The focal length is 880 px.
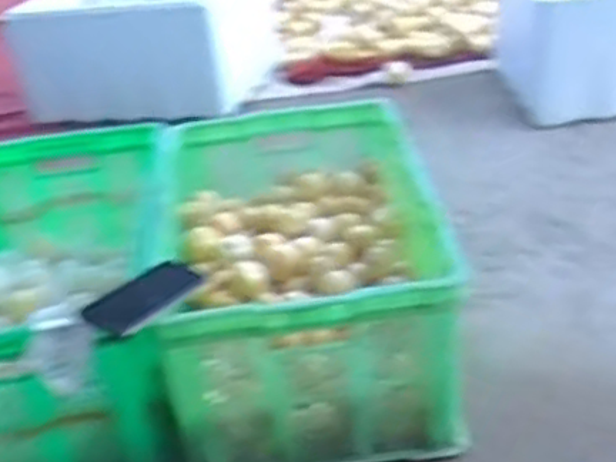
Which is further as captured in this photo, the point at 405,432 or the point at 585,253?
the point at 585,253

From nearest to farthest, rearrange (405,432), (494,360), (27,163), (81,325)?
(81,325) < (405,432) < (494,360) < (27,163)

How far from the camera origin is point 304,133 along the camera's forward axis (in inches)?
59.45

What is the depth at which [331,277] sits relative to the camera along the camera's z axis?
1.247 m

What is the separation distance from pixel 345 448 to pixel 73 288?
0.563 metres

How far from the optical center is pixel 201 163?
5.033ft

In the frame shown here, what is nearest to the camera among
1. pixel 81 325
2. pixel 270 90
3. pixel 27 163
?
pixel 81 325

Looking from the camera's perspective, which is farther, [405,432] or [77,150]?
[77,150]

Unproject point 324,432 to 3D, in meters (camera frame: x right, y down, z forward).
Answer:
(0.021, 0.259, 1.113)

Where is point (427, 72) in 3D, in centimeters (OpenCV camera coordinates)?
(32.6, -43.3, 244.9)

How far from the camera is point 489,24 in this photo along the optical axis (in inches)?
98.93

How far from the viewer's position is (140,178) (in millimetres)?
1532

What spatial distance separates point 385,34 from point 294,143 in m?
1.080

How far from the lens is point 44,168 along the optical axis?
1.526 meters

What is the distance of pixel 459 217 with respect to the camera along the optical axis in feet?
5.603

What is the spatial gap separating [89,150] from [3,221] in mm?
236

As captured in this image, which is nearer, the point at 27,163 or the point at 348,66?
the point at 27,163

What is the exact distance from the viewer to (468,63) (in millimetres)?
2455

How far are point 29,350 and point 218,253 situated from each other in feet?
1.147

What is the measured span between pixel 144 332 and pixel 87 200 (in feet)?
1.901

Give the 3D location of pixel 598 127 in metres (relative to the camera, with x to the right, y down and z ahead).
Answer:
(0.676, -0.239, 2.071)

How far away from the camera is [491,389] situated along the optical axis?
4.004 feet

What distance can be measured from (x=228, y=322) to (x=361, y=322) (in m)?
0.160
